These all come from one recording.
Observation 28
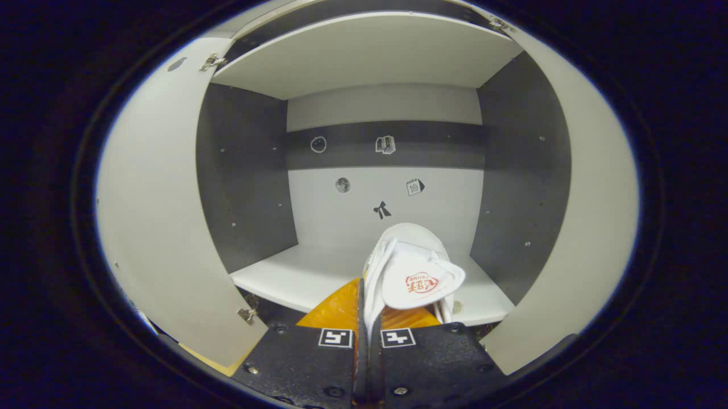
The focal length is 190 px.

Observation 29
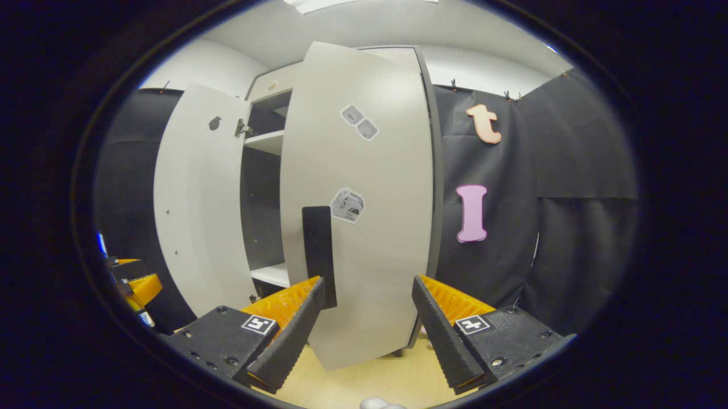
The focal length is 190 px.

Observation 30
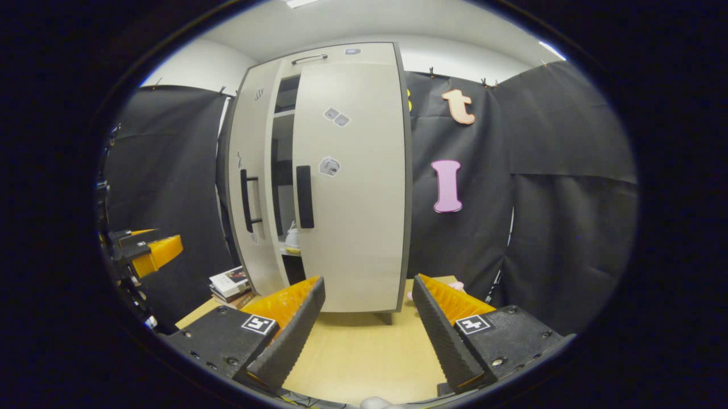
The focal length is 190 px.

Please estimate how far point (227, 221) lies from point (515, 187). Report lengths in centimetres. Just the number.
179.4
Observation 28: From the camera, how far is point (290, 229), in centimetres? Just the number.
48.3
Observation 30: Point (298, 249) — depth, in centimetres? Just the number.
46.7
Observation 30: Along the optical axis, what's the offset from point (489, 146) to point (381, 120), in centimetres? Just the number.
-45.0
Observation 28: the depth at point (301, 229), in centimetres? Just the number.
50.5
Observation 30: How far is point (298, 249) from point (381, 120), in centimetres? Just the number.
42.3
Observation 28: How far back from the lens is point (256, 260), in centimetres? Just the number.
34.2
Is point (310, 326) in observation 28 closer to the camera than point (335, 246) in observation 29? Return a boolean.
true
